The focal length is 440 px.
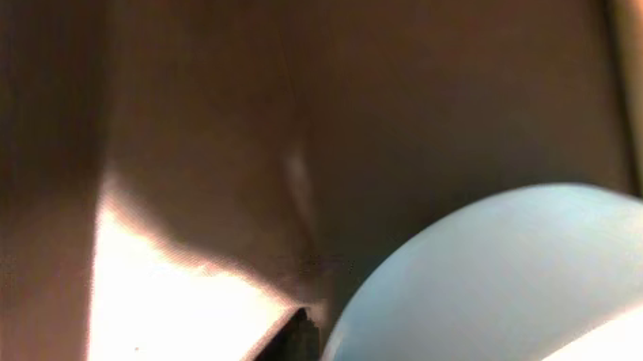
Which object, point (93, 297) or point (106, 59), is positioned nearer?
point (106, 59)

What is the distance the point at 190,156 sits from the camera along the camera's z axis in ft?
0.274

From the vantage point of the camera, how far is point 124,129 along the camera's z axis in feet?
0.259

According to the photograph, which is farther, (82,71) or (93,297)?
(93,297)

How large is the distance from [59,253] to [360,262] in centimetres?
6.0

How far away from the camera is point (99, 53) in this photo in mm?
73

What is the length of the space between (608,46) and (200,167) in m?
0.089

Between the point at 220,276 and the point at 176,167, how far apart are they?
2.7 cm

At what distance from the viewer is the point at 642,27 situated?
0.270ft

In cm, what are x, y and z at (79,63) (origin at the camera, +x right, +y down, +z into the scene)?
(-3.8, -1.8, 7.3)

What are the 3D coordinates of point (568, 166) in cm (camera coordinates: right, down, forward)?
(6.0, -0.3, 10.2)

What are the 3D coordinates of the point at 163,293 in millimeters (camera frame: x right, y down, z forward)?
(-33, 24, 97)

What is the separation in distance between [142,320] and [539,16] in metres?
0.104

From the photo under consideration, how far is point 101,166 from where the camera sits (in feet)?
0.266

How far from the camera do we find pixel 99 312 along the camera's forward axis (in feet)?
0.314

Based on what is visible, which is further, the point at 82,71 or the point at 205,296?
the point at 205,296

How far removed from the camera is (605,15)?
0.085m

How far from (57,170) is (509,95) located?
8.7 cm

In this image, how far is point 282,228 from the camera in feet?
0.311

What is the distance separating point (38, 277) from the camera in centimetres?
8.9

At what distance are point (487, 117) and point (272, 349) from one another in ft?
0.205
